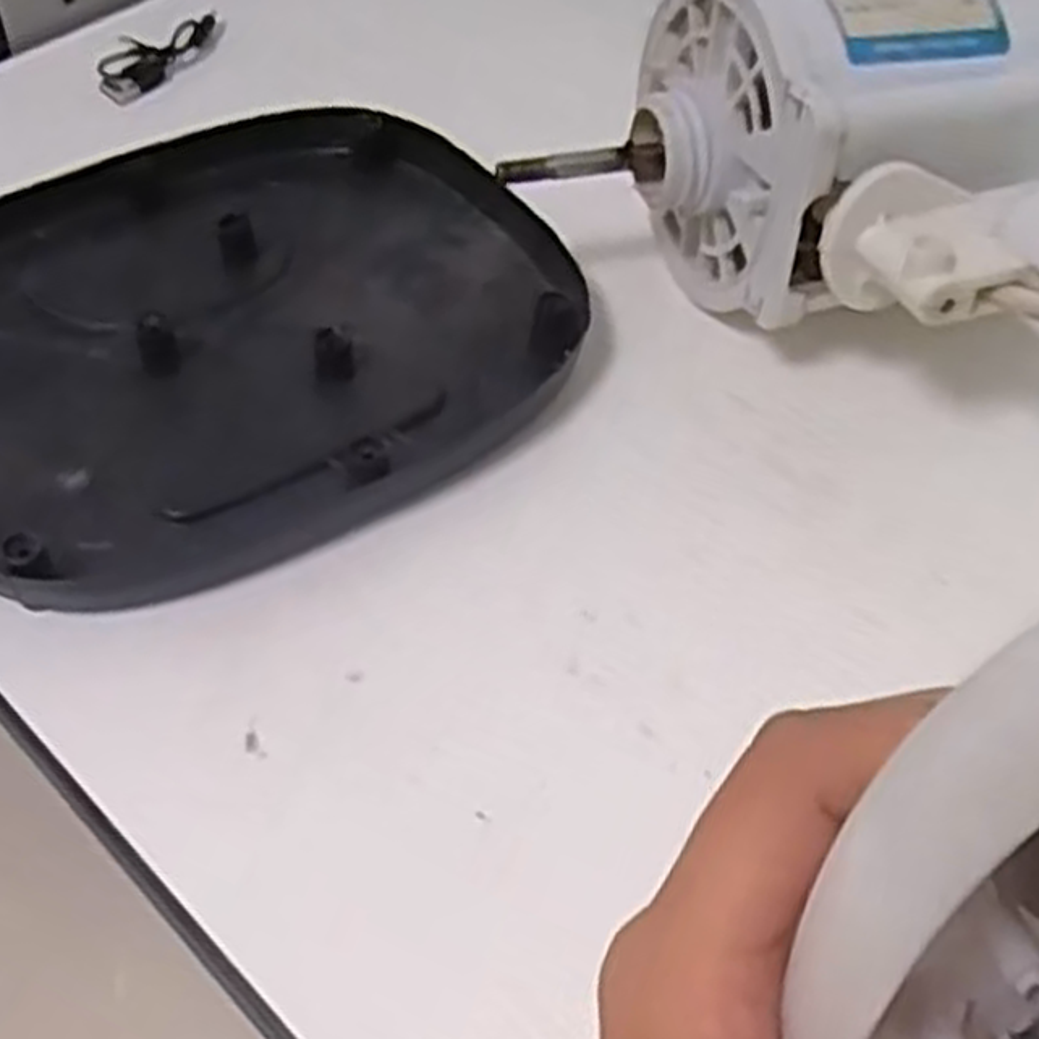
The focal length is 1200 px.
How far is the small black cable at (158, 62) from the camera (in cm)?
51.8
